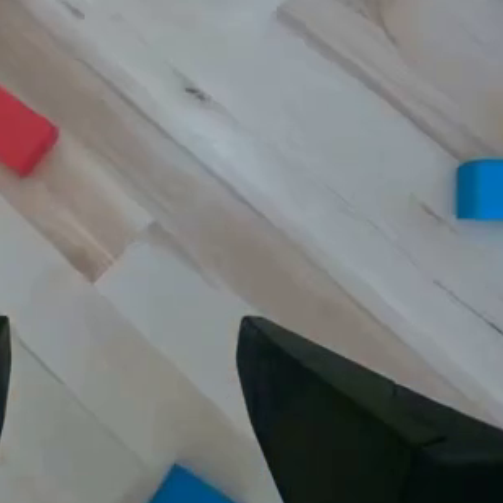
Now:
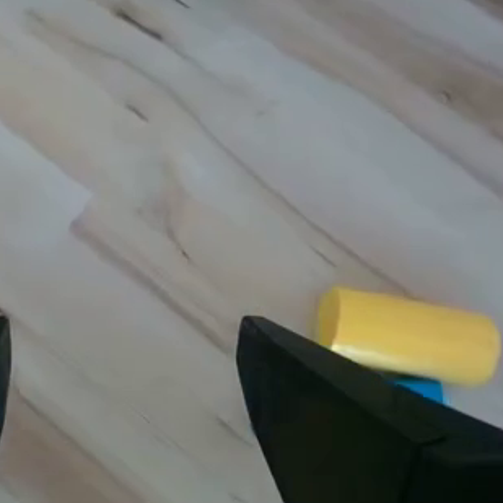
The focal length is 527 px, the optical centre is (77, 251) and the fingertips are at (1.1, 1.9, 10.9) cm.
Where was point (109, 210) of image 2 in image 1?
[316, 0]
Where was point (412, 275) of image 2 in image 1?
out of view
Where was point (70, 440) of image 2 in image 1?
[263, 221]
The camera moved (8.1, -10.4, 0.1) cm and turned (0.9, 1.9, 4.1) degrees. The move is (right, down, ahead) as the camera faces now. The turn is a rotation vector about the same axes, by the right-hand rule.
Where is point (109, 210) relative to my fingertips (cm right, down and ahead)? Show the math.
Match in image 1: (316, 0)
Lens distortion: small
Corrected for the turn = (316, 0) rotated by (-0.9, -1.9, -4.1) degrees = (276, -2)
Shift in y = -2 - 210 = -212 px
Pixels from centre = -2 - 251 = -253 px
Depth = (focal length * move down - pixels from centre * move ahead) / shift = (527 * (-10.4) - (-253) * 0.1) / (-212) = (-5480.8 - (-25.3)) / (-212) = -5455.5 / (-212) = 25.7 cm
Right of the camera = (x - centre x) * depth / focal length = (109 - 77) * 25.7 / 527 = 1.6 cm
Down from the camera = (y - centre y) * depth / focal length = (210 - 251) * 25.7 / 527 = -2.0 cm
Offset = (right, down, depth) - fingertips = (1.6, -2.0, 25.7) - (1.1, 1.9, 10.9) = (0.5, -3.9, 14.8) cm
Between the fingers? no
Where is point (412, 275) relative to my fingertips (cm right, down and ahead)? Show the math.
Match in image 1: out of view, so can't triangulate
Depth by eye: about 23.1 cm
Right of the camera = (x - centre x) * depth / focal length = (412 - 77) * 23.1 / 527 = 14.7 cm
Down from the camera = (y - centre y) * depth / focal length = (275 - 251) * 23.1 / 527 = 1.1 cm
Offset = (right, down, depth) - fingertips = (14.7, 1.1, 23.1) - (1.1, 1.9, 10.9) = (13.6, -0.8, 12.2) cm
Between the fingers? no
